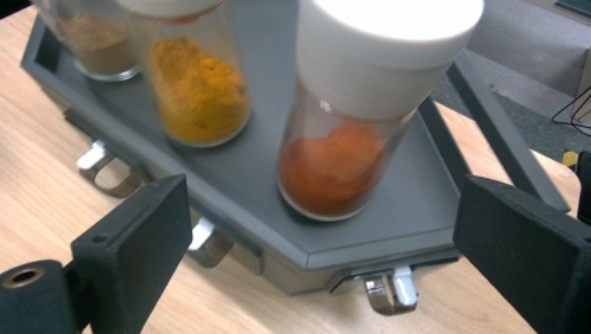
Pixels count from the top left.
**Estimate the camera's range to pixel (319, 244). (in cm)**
From where the picture was taken, pixel (319, 244) is about 18.3 cm away.

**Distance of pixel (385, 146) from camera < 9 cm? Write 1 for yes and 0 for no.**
0

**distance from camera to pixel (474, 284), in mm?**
Relative to the camera, pixel (474, 284) sits at a depth of 297 mm.

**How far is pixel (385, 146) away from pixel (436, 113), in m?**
Straight-line distance, pixel (385, 146) to pixel (436, 113): 0.112 m.

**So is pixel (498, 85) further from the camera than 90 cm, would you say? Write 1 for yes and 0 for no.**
1

